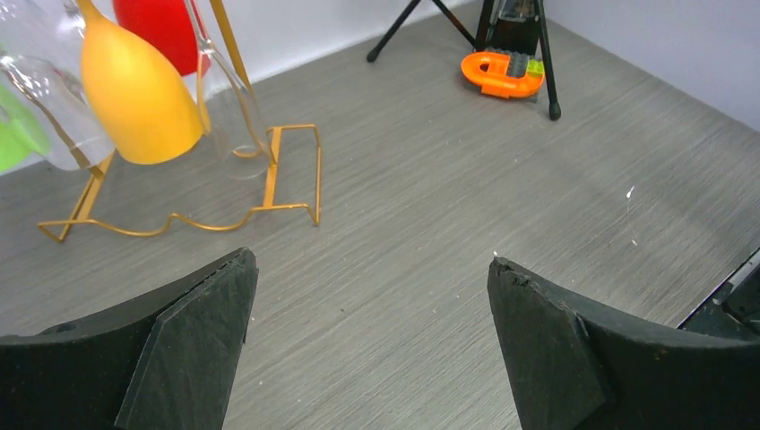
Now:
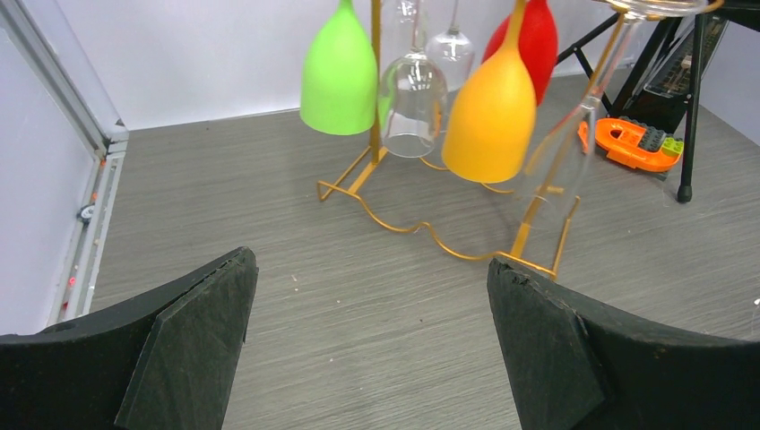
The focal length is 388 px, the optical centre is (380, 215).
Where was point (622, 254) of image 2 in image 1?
[514, 185]
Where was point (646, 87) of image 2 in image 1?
[501, 14]
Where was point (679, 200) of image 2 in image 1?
[552, 118]
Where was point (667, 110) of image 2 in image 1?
[524, 34]
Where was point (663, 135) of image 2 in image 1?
[527, 58]
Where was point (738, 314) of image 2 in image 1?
[616, 211]
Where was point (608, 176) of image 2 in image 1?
[487, 111]
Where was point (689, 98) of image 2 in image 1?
[537, 18]
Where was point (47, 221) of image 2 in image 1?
out of view
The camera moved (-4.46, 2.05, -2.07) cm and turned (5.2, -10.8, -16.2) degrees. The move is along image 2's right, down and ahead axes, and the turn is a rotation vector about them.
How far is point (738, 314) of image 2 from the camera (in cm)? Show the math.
Same point in image 1: (616, 211)
Lens distortion: small
Corrected for the turn = (616, 211) rotated by (-5.2, 10.8, 16.2) degrees = (718, 336)
Shift in y = 336 − 314 = 22 px
Pixels from centre = 336 − 215 = 121 px
Depth = (focal length × move down − pixels from centre × move ahead) / shift = (388 × 2.05 − 121 × (-2.07)) / 22 = (795.4 − (-250.47)) / 22 = 1045.87 / 22 = 47.5 cm
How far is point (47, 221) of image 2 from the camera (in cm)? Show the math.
Same point in image 1: out of view, so can't triangulate
Depth ≈ 52.9 cm
